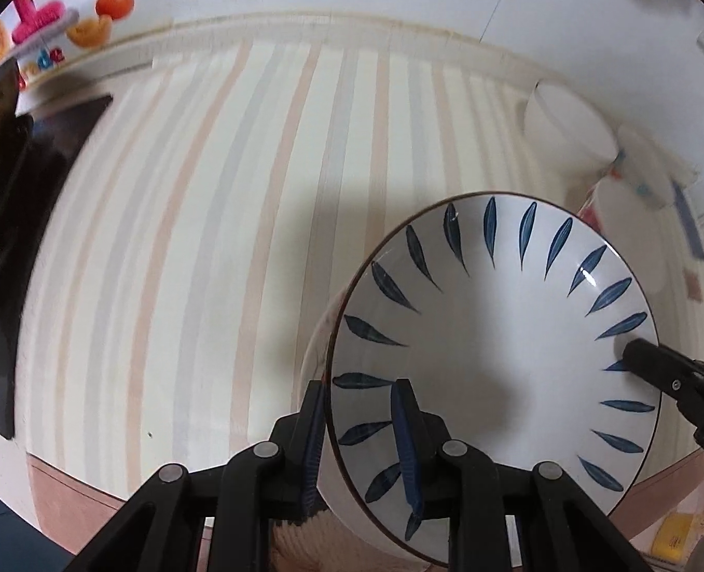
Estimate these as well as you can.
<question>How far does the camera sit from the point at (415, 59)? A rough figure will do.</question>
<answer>Approximately 0.30 meters.</answer>
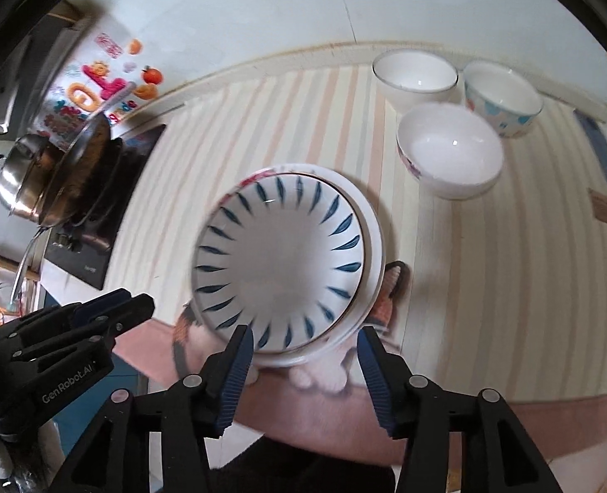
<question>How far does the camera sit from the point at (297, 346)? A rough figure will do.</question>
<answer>Approximately 0.20 meters.</answer>
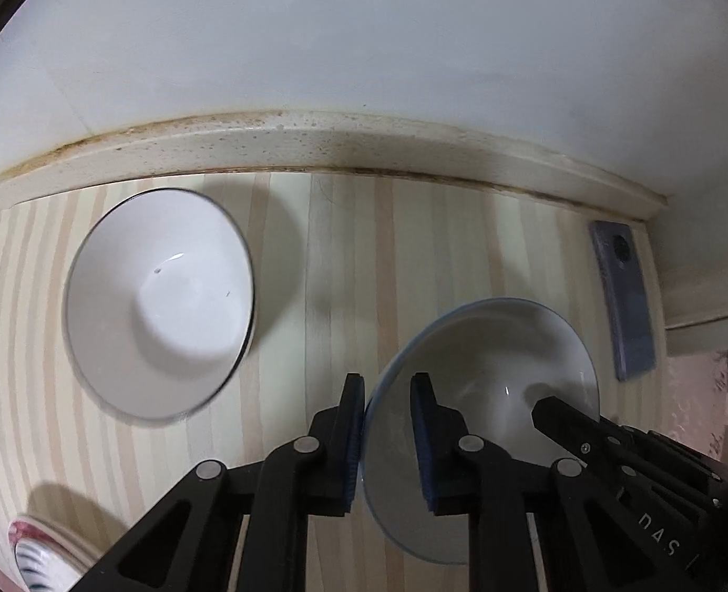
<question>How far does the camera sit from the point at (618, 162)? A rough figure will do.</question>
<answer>Approximately 0.21 meters.</answer>
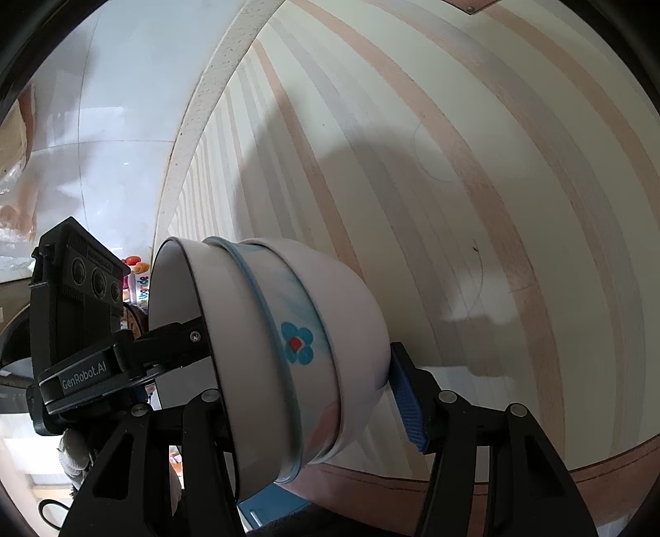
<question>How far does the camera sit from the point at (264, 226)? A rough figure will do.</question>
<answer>Approximately 0.20 meters.</answer>
